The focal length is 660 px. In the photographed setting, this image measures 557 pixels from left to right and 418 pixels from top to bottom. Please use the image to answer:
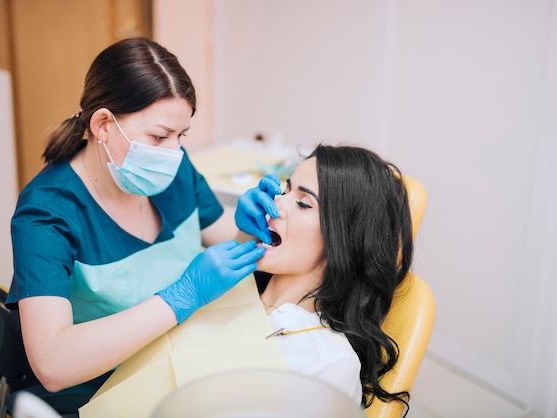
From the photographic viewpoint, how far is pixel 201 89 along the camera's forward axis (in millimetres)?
3961

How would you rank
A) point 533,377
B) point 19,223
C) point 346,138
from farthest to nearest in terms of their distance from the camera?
point 346,138 > point 533,377 > point 19,223

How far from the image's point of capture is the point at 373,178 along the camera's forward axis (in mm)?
1372

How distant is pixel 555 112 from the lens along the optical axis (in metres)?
1.96

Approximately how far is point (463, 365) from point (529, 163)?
2.56 ft

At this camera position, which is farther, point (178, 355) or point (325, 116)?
point (325, 116)

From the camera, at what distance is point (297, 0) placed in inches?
110

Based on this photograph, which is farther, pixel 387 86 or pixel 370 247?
pixel 387 86

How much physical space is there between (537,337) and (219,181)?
1.13 meters

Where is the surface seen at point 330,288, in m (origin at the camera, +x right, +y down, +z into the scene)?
(0.11, 0.17, 1.39)

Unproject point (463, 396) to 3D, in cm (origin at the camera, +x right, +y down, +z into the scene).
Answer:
(62, 63, 223)

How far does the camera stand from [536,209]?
2055mm

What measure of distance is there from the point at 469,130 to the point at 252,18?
1.25 m

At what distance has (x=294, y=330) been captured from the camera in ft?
4.36

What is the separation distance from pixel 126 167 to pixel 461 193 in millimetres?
1321

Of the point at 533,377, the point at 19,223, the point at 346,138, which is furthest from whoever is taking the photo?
the point at 346,138

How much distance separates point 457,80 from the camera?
7.33 ft

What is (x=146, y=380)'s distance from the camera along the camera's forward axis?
4.16 feet

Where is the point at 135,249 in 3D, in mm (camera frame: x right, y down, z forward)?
(-310, 88, 1440)

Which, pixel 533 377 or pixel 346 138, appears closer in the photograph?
pixel 533 377

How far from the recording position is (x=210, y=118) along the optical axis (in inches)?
145

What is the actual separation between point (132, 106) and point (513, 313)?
1.48 metres

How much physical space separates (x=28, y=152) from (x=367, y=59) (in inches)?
73.6
